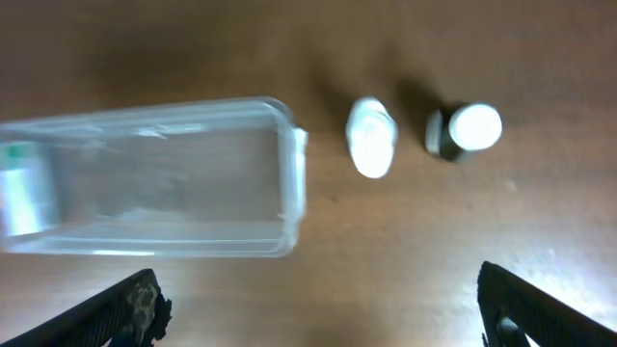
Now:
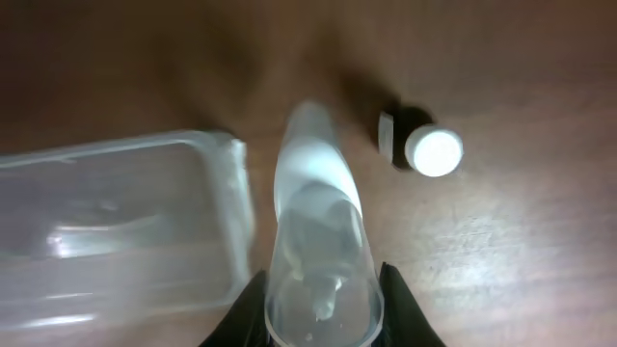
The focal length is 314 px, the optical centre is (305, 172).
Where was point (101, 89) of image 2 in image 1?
[199, 81]
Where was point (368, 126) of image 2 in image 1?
[418, 130]
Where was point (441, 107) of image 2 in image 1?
hidden
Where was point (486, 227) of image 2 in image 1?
[535, 245]
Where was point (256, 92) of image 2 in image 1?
[322, 92]
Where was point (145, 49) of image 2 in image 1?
[239, 53]
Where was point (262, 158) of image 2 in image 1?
[319, 150]
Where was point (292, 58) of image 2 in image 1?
[356, 67]
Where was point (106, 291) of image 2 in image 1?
[163, 258]
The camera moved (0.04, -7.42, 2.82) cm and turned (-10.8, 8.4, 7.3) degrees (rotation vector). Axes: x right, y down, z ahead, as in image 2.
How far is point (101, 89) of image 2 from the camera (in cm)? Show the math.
Same point in image 1: (199, 81)
Lens distortion: small
Corrected for the turn = (199, 81) rotated by (10.8, -8.4, -7.3) degrees = (117, 23)
Disparity in y = 23 − 89 = -66 px
Pixels from centre = 23 − 172 = -149 px
Depth = (focal length × move down − pixels from centre × move ahead) ÷ disparity = (314 × (-7.42) − (-149) × 2.82) ÷ (-66) = (-2329.88 − (-420.18)) ÷ (-66) = -1909.7 ÷ (-66) = 28.9 cm
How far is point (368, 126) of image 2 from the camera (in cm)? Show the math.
Same point in image 1: (418, 130)
Lens distortion: small
Corrected for the turn = (418, 130) rotated by (10.8, -8.4, -7.3) degrees = (362, 59)
Disparity in y = 59 − 126 = -67 px
Pixels from centre = 59 − 172 = -113 px
Depth = (focal length × move down − pixels from centre × move ahead) ÷ disparity = (314 × (-7.42) − (-113) × 2.82) ÷ (-67) = (-2329.88 − (-318.66)) ÷ (-67) = -2011.22 ÷ (-67) = 30.0 cm
